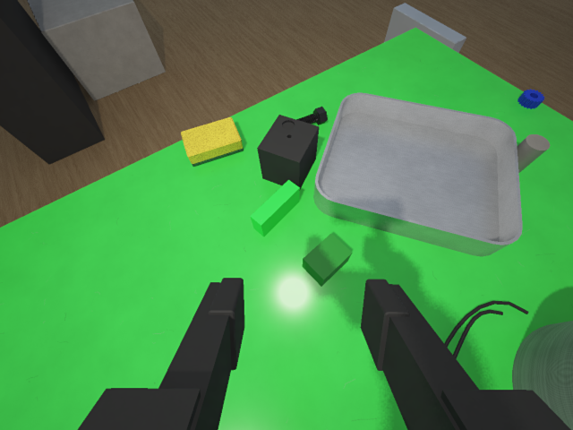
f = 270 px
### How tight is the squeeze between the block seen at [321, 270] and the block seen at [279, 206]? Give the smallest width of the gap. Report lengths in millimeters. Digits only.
67

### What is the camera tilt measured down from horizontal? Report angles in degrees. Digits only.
62

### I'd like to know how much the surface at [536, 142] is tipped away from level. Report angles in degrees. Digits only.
0

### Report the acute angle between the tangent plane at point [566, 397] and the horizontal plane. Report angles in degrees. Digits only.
90

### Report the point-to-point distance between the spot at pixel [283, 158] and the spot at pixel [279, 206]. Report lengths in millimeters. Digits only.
64

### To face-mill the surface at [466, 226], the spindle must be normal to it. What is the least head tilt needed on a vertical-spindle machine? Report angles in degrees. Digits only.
0

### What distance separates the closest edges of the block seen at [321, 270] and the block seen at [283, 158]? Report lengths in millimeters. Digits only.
91

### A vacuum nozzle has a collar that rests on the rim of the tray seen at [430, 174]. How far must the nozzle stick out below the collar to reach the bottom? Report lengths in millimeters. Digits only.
37

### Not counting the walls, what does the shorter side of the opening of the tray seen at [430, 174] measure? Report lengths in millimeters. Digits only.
211

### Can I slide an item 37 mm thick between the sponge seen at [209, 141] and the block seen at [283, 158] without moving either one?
yes

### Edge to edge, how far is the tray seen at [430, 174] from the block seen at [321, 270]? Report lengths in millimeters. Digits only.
41

